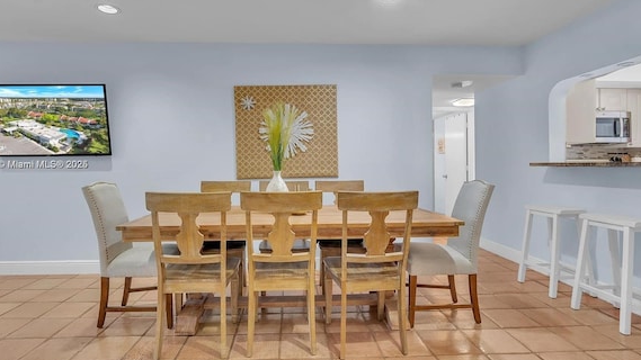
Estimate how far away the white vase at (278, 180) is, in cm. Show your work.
Opposite edges: (265, 189), (288, 189)
Actual span ≈ 16.1 cm
Span in the image = 288 - 265 = 23 px
Focal length ≈ 360 px
Depth = focal length × actual span / span in the image = 360 × 16.1 / 23 = 252.0 cm
